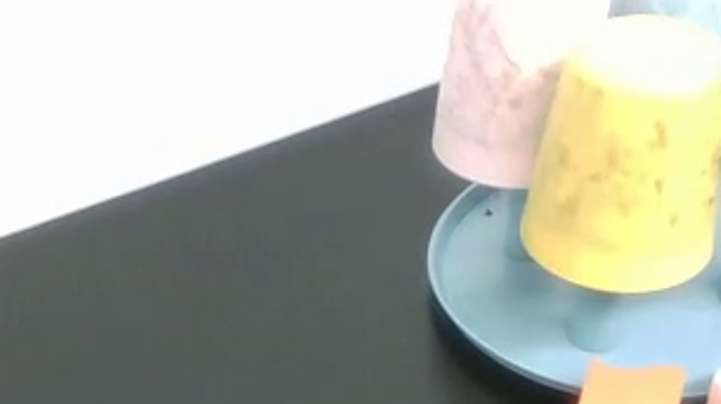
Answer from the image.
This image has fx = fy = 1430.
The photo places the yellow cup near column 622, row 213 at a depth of fifty-nine centimetres.
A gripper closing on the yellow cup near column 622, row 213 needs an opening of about seven centimetres.
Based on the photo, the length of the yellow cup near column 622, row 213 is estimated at eleven centimetres.
